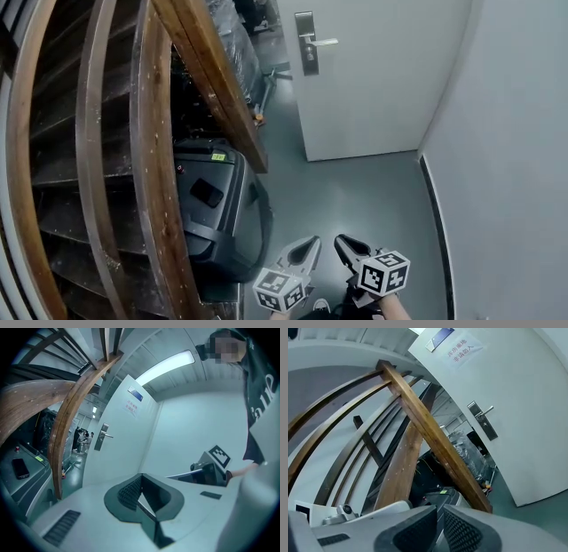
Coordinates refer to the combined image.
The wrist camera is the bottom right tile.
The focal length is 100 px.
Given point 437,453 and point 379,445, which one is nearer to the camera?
point 437,453

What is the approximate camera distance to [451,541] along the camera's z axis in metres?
0.07

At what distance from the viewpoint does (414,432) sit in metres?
1.02

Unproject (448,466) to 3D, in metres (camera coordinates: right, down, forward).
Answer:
(0.200, 0.266, 0.970)

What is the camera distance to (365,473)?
1.67m

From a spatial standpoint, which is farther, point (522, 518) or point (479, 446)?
point (479, 446)

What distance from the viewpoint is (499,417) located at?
2.139ft

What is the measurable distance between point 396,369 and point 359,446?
153.5 centimetres

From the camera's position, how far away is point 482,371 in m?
0.63

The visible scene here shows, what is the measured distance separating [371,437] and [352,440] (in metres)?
1.68

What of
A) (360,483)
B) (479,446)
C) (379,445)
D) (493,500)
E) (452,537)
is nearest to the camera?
(452,537)

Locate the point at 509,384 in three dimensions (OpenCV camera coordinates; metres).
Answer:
(0.554, -0.417, 0.548)

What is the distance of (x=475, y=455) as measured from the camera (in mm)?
1528

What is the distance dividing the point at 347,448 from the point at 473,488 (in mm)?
1075

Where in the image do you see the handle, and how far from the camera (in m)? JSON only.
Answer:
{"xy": [488, 410], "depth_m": 0.647}

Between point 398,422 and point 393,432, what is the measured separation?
392 mm

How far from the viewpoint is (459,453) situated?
1.41 m

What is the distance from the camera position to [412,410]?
3.368 feet
